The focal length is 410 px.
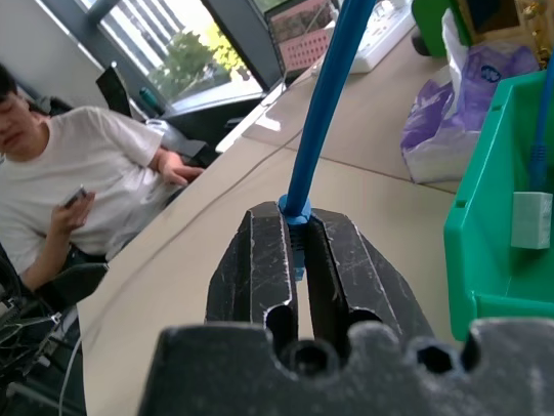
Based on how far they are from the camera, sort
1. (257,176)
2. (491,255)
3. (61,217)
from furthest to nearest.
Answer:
(61,217) > (257,176) > (491,255)

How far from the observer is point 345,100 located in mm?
617

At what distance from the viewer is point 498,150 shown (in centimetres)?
25.0

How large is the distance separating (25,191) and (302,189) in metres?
1.089

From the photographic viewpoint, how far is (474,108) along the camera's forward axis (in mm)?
330

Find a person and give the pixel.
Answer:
(73,199)

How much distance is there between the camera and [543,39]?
12.85 inches

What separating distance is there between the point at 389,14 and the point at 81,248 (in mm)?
928

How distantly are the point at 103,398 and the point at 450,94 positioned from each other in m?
0.453

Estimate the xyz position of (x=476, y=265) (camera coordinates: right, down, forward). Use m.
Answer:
(0.107, 0.031, 0.219)

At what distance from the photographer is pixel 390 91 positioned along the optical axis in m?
0.546

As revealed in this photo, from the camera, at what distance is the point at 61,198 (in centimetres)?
99.7

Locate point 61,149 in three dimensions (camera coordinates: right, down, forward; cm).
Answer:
(-54.1, -14.8, 99.2)

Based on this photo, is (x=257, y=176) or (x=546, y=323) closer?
(x=546, y=323)

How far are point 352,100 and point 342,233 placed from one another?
21.54 inches

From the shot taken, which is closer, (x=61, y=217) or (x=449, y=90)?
(x=449, y=90)

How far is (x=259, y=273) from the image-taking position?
0.071 m

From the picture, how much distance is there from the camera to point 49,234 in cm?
97.6
